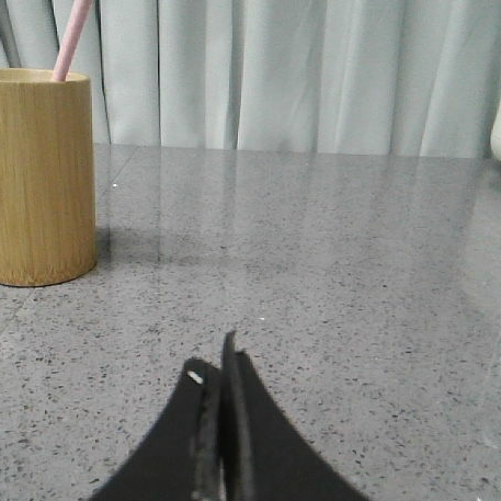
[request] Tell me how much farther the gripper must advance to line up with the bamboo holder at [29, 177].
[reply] about 22.5 cm
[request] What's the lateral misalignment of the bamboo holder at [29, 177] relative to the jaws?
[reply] left 11.3 cm
